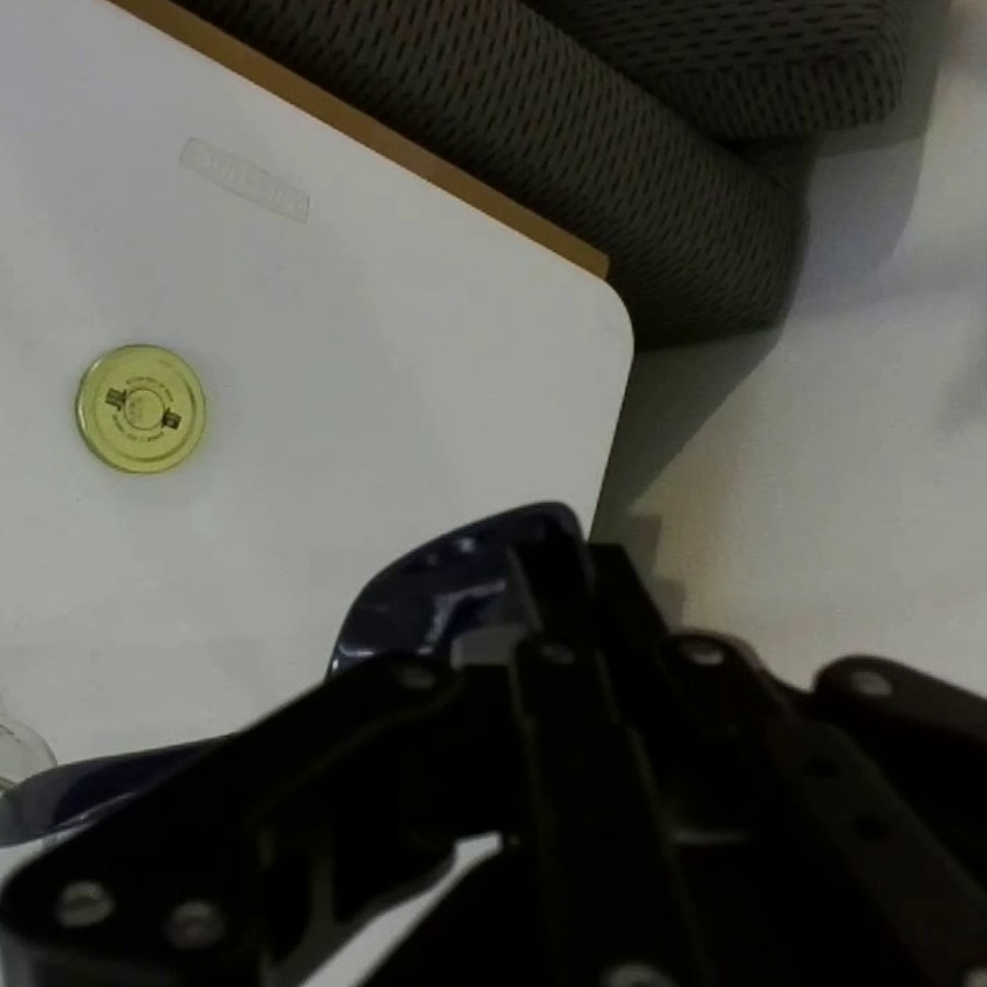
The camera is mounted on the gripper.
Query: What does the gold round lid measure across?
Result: 65 millimetres
